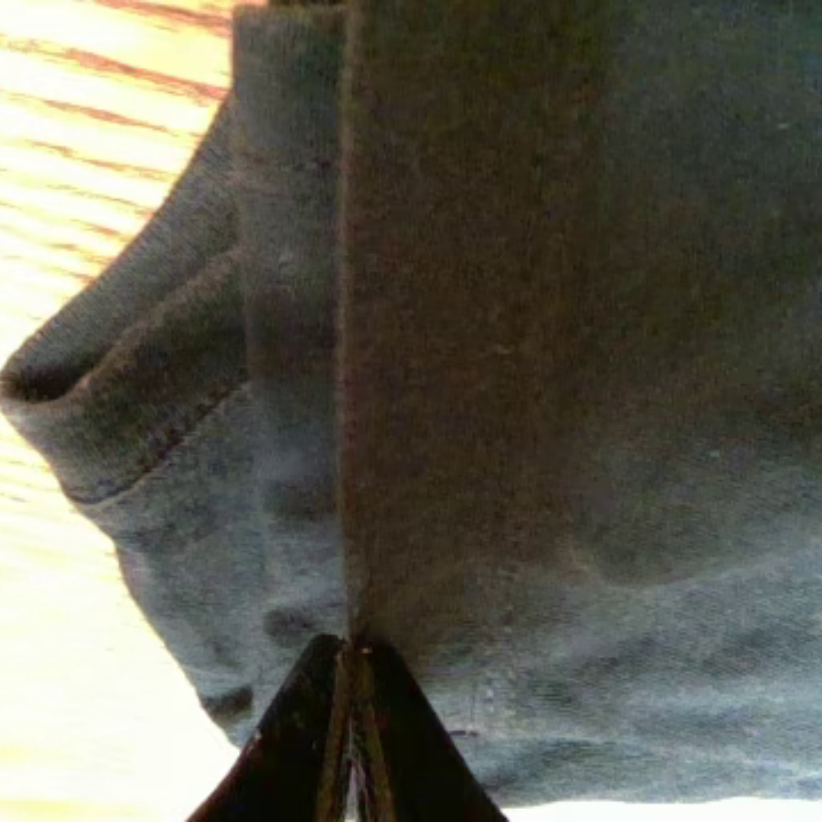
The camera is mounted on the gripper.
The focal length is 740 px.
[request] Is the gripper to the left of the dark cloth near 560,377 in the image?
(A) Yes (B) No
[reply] A
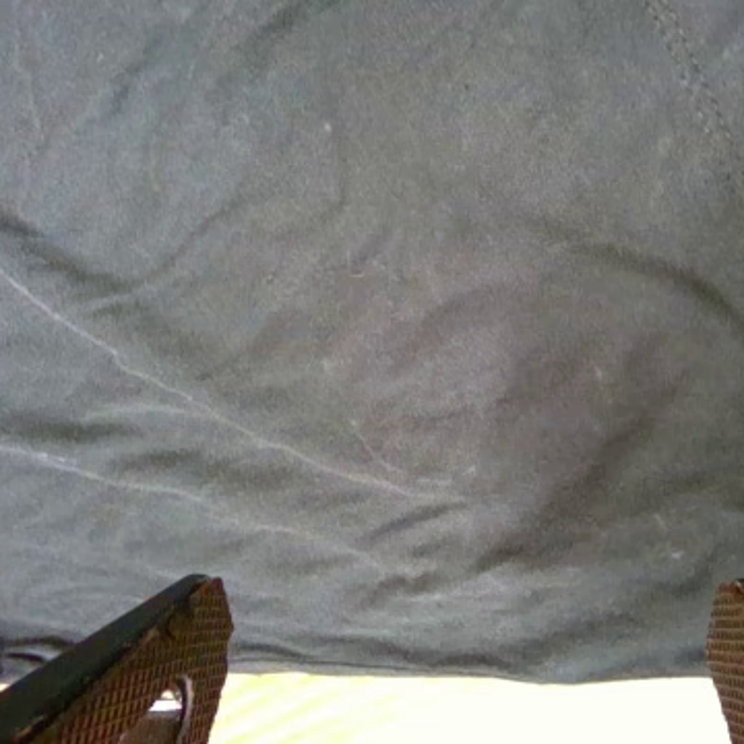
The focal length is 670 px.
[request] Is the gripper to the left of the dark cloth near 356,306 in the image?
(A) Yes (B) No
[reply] B
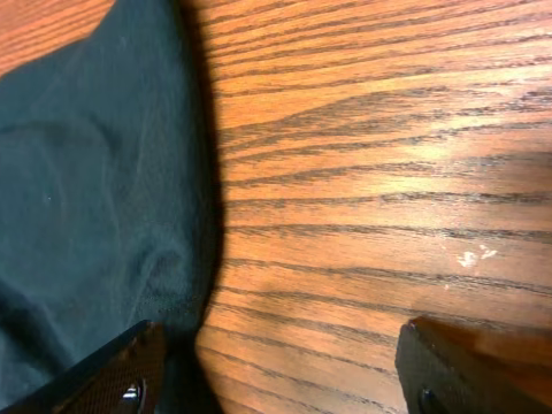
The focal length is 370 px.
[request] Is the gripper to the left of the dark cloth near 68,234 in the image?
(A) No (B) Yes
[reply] A
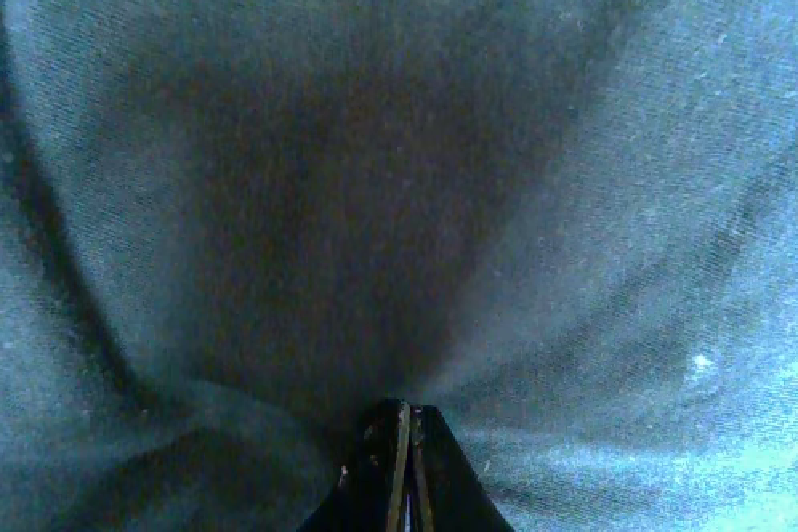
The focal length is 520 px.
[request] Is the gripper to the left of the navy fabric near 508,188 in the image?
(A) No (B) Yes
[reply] B
